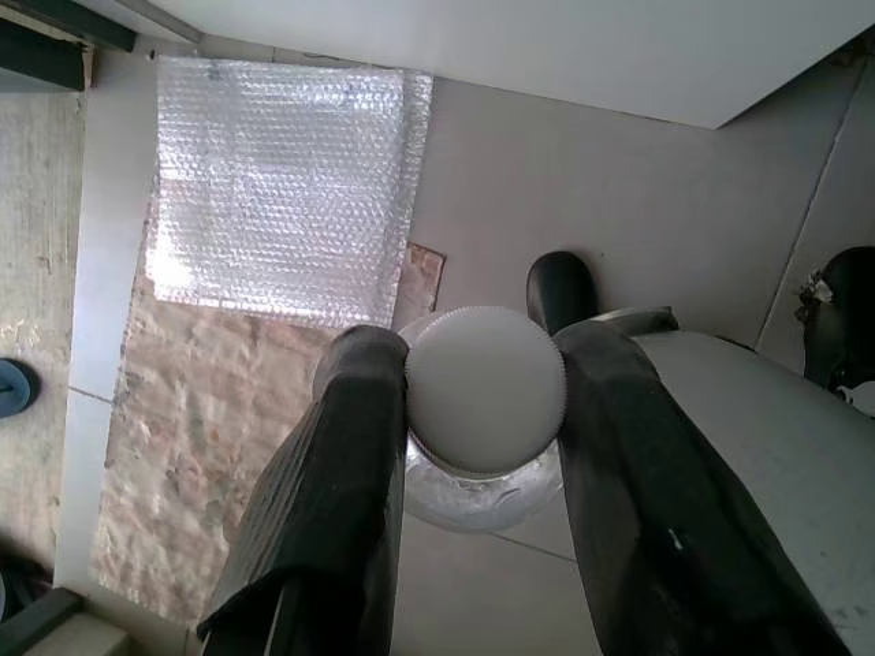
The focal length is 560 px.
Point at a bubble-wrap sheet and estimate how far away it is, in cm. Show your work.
Position in the image: (290, 164)
Opposite edges: (279, 316), (295, 65)
Span in pixels = √((295 - 279)² + (316 - 65)²) = 252 px
True span ≈ 28.8 cm
Depth = focal length · true span / span in pixels = 560 · 28.8 / 252 = 64.0 cm
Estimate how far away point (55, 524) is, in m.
0.882
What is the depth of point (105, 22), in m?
0.616
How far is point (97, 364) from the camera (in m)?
0.770
